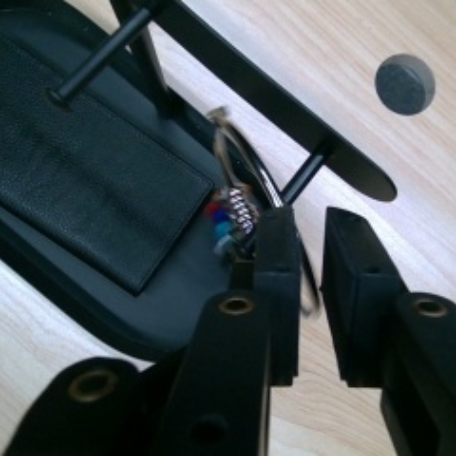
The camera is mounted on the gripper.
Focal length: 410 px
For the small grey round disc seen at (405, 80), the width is 49 millimetres.
